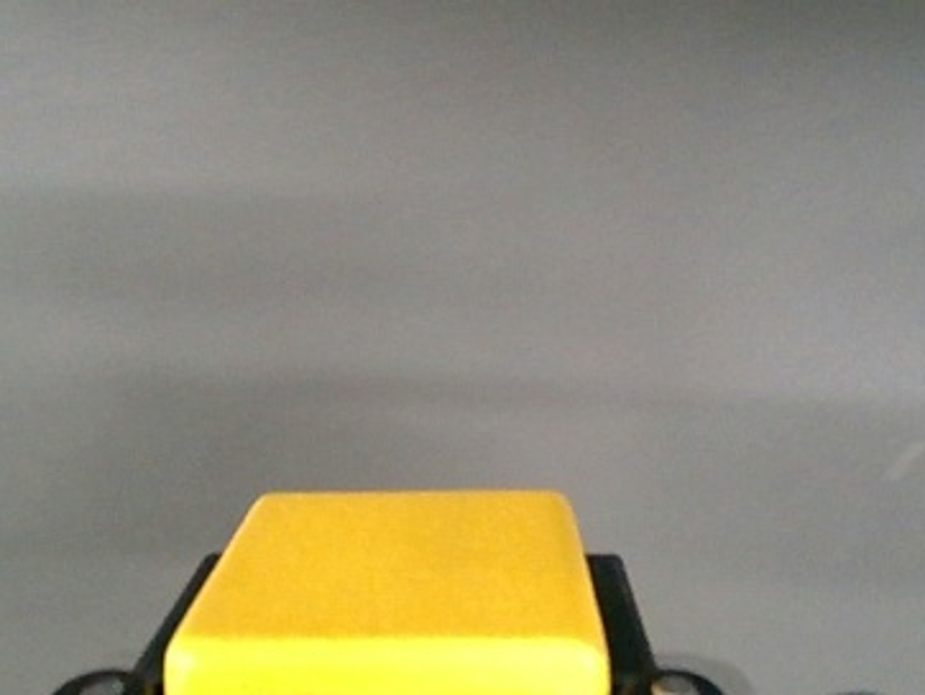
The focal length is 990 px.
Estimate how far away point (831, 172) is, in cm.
26.8
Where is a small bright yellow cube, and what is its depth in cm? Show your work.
Pixel: (389, 655)
Edge pixels: (167, 684), (609, 684)
Size in pixels = 609 − 167 = 442 px
True size ≈ 4.8 cm
Depth = focal length × true size / size in pixels = 990 × 4.8 / 442 = 10.8 cm
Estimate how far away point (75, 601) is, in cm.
30.4
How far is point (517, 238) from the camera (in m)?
0.276
